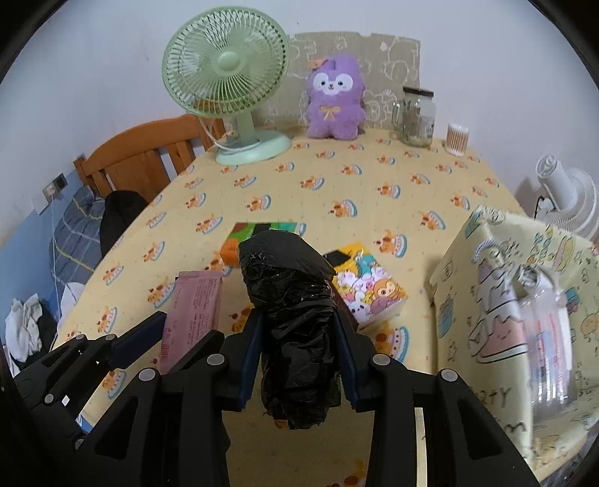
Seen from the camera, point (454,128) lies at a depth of 37.5 centimeters.
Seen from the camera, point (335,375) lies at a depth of 9.8 centimeters.
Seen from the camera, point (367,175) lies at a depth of 34.8 centimeters.
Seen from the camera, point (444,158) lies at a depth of 39.7 centimeters.
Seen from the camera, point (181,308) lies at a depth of 14.5 centimeters.
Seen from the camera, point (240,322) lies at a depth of 19.5 centimeters.
